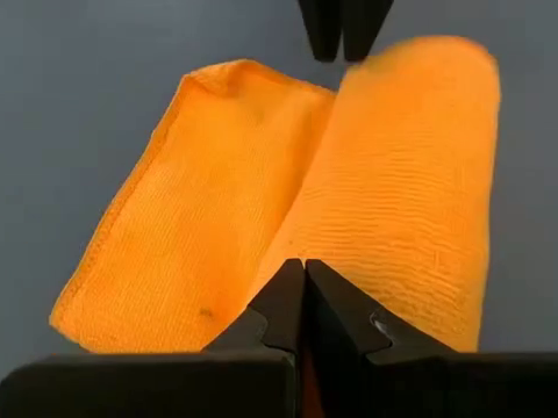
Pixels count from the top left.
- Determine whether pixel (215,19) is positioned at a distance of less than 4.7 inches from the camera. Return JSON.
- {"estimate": false}
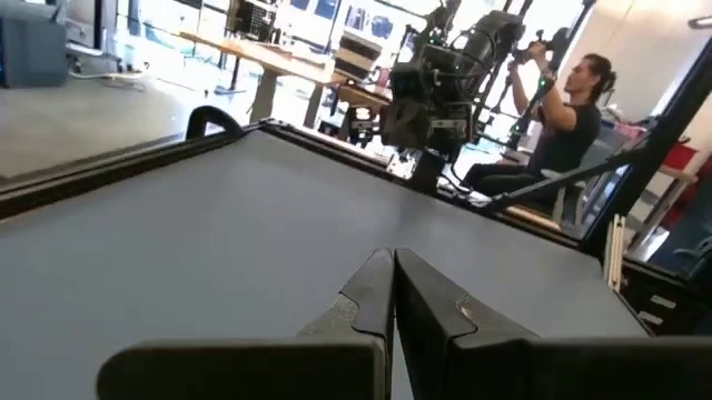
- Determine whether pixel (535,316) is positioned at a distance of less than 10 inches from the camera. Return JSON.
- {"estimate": false}
